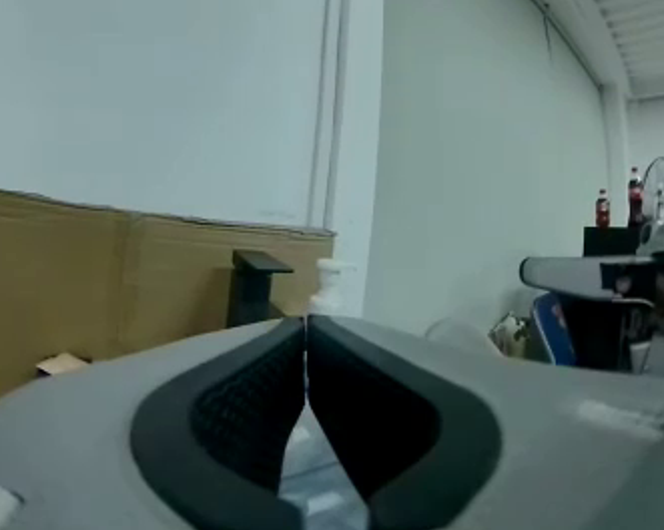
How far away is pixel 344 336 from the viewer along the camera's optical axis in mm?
102

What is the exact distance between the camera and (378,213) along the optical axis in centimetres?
85.1

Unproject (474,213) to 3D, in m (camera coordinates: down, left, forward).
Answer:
(-0.176, -0.556, 1.125)

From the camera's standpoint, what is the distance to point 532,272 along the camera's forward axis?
218mm

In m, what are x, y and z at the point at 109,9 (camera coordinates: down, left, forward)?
(-0.342, 0.325, 0.262)

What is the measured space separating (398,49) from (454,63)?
313 millimetres

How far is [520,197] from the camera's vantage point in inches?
53.05

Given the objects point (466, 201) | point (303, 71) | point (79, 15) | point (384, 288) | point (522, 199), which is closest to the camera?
point (79, 15)

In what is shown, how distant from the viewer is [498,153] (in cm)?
117.7

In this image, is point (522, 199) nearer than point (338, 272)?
No

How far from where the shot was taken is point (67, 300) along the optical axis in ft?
1.031

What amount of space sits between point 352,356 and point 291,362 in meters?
0.026

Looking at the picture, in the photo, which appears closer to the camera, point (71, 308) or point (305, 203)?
point (71, 308)

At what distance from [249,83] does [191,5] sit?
16.3 centimetres

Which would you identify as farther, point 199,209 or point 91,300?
point 199,209

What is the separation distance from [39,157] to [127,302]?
224 millimetres

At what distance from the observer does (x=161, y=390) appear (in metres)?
0.068

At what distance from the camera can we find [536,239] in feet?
5.005

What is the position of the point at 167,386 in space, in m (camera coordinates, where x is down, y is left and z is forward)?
(0.031, 0.039, 0.070)

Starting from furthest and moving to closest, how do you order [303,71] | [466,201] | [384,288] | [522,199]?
[522,199]
[466,201]
[384,288]
[303,71]

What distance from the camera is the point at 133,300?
1.177 ft

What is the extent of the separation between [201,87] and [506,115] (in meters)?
1.373

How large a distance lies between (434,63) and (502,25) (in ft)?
2.478
